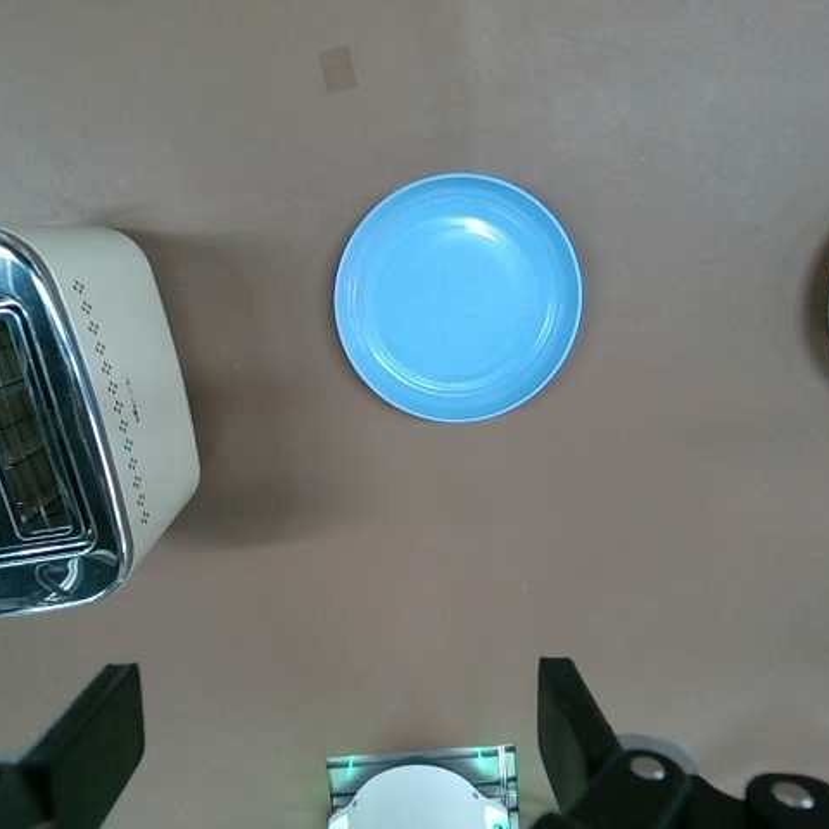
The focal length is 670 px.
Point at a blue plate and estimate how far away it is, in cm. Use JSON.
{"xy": [460, 275], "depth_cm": 54.4}
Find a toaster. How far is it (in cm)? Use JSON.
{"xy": [38, 320], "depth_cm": 38.7}
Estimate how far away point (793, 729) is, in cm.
67.1
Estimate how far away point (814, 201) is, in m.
0.533
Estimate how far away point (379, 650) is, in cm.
65.3
